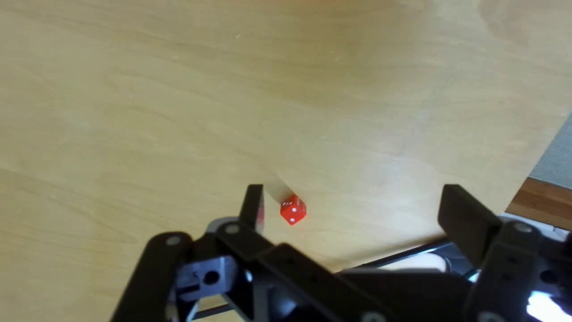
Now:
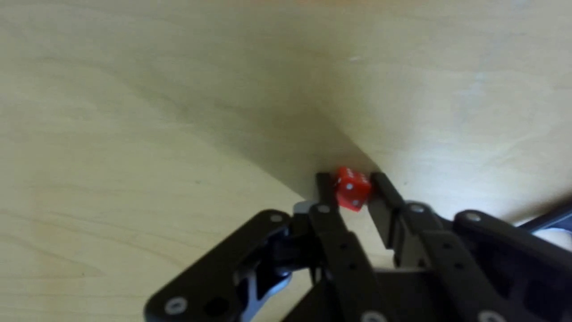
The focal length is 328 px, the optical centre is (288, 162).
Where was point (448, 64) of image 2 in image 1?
[377, 149]
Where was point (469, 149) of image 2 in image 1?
[385, 199]
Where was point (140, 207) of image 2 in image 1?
[172, 203]
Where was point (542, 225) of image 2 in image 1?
[422, 251]
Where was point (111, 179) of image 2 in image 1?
[157, 184]
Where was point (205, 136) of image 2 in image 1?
[223, 167]
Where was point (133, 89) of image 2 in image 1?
[183, 133]
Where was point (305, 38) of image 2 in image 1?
[294, 121]
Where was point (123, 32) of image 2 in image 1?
[183, 101]
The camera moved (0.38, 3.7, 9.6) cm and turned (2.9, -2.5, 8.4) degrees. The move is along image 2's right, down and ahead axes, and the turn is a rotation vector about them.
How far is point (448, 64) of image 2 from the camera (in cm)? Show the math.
Match in image 1: (377, 149)
Lens distortion: small
With the camera's turn undone = (377, 149) rotated by (-2.9, 2.5, -8.4) degrees = (391, 151)
Disparity in y = 151 − 64 = 87 px
Pixels from centre = 151 − 162 = -11 px
Depth = (focal length × move down − pixels from centre × move ahead) ÷ disparity = (328 × 3.7 − (-11) × 9.6) ÷ 87 = (1213.6 − (-105.6)) ÷ 87 = 1319.2 ÷ 87 = 15.2 cm
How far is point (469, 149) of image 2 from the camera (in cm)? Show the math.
Match in image 1: (385, 199)
Lens distortion: small
With the camera's turn undone = (385, 199) rotated by (-2.9, 2.5, -8.4) degrees = (407, 201)
Disparity in x = 407 − 469 = -62 px
Pixels from centre = 407 − 288 = 119 px
Depth = (focal length × move right − pixels from centre × move ahead) ÷ disparity = (328 × 0.38 − 119 × 9.6) ÷ (-62) = (124.64 − 1142.4) ÷ (-62) = -1017.76 ÷ (-62) = 16.4 cm
